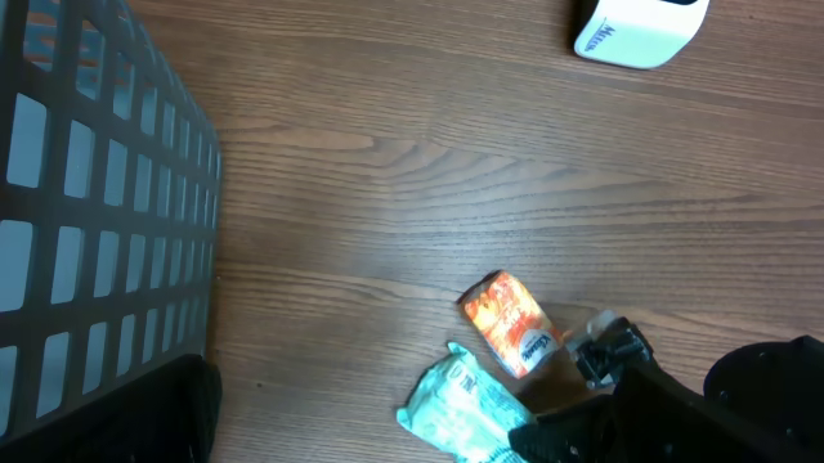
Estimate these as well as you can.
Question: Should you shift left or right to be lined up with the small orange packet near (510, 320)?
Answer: right

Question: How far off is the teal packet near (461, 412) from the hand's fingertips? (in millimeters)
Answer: roughly 266 mm

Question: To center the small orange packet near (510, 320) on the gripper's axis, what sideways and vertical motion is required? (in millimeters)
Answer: 79 mm to the right and 141 mm down

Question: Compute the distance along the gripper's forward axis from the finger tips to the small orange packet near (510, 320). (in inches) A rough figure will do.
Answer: roughly 8 in

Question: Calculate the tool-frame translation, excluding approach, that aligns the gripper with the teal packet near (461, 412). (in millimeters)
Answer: 39 mm to the right and 204 mm down

